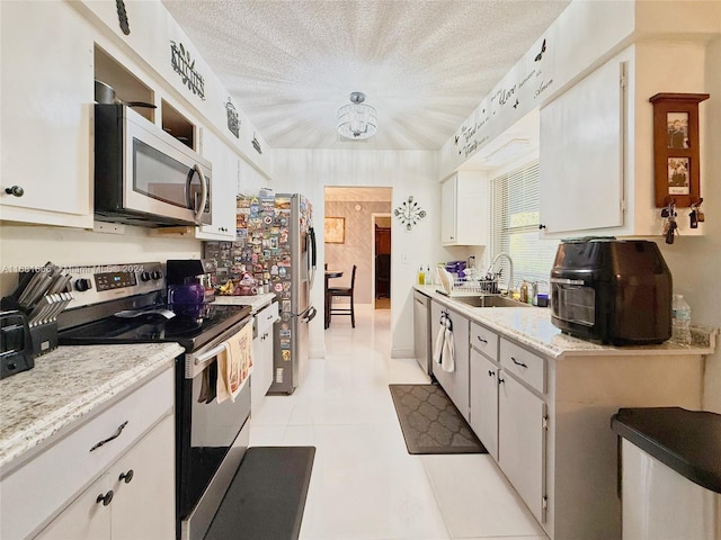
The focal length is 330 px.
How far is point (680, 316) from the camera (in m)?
1.41
